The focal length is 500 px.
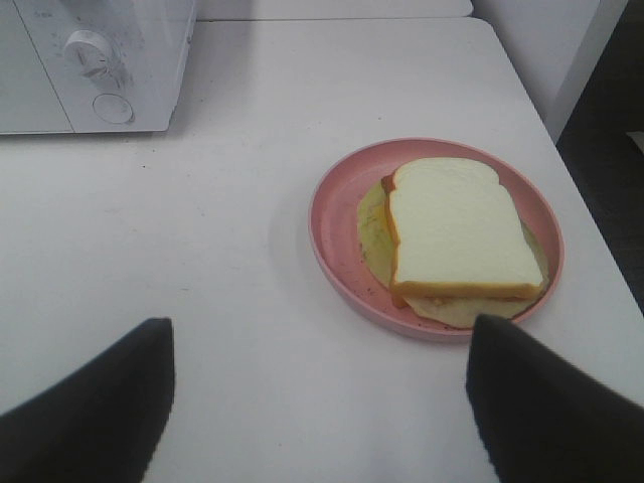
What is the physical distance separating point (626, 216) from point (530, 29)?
3.441ft

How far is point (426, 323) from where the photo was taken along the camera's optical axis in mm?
378

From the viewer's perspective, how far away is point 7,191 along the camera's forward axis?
47.3cm

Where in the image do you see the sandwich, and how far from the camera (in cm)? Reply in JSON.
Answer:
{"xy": [457, 229], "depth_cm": 38.2}

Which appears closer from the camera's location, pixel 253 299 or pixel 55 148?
pixel 253 299

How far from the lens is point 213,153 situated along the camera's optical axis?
1.679ft

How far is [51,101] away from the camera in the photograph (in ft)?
1.561

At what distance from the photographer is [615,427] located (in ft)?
0.239

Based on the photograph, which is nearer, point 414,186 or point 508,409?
point 508,409

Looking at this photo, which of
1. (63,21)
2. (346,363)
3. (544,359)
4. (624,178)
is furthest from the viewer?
(624,178)

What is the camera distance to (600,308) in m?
0.397

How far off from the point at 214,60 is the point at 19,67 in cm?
22.9

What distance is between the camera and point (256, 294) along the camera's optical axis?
402 millimetres

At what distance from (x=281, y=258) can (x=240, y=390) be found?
117mm

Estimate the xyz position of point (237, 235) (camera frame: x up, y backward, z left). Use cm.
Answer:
(-1.3, -44.2, 7.3)

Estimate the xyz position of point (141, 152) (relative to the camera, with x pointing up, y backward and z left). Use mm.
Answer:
(70, -512, 182)

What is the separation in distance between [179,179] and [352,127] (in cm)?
19.0

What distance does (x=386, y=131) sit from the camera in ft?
1.769
